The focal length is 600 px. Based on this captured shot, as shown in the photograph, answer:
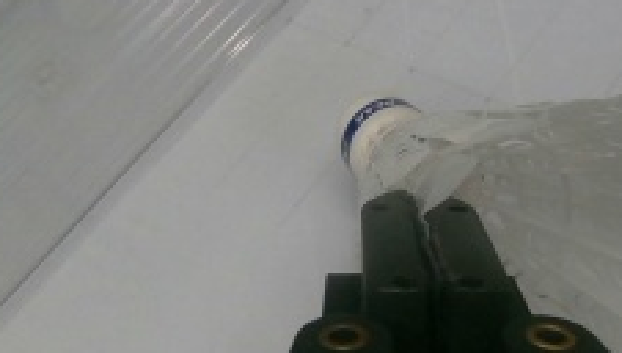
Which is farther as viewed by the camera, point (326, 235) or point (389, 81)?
point (389, 81)

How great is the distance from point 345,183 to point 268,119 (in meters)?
0.042

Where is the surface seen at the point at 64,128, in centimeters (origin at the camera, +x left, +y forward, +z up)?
(9.5, 24.5, 1.8)

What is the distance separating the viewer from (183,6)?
0.869ft

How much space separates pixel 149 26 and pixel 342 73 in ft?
0.318

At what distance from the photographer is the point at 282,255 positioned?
0.589 ft

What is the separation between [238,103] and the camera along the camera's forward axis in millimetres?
223

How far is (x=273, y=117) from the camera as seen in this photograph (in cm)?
21.3

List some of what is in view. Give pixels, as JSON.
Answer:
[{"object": "shuttlecock", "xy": [551, 175]}]

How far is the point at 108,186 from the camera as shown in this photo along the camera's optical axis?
220 mm

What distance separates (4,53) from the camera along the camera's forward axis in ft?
0.946

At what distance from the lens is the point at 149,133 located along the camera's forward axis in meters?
0.228

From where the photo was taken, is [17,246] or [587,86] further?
[17,246]

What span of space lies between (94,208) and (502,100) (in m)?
0.143

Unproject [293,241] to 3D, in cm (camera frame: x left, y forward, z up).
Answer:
(0.5, 18.1, -2.0)

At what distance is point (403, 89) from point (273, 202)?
0.188 ft

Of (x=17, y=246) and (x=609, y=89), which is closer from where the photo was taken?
(x=609, y=89)

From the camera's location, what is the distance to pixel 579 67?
0.182 metres
